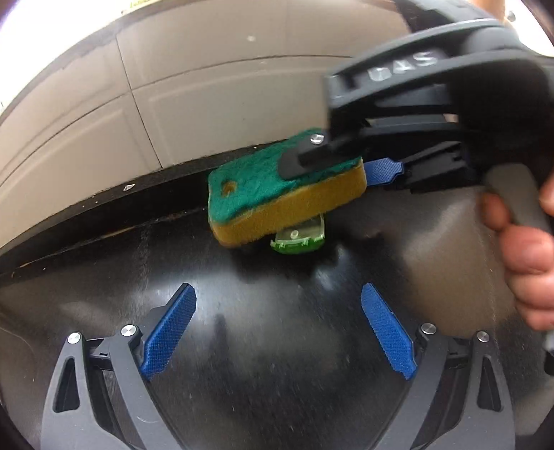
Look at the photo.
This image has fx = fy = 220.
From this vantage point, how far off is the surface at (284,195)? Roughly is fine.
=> 121 mm
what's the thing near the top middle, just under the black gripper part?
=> It looks like a sponge with a green scouring side.
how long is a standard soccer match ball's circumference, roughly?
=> About 70 cm
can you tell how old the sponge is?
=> No, the photo doesn't show how old it is.
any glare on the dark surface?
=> Yes, the glossy dark surface shows some pale reflections.
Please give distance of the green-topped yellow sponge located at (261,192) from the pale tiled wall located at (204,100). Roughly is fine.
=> 84 mm
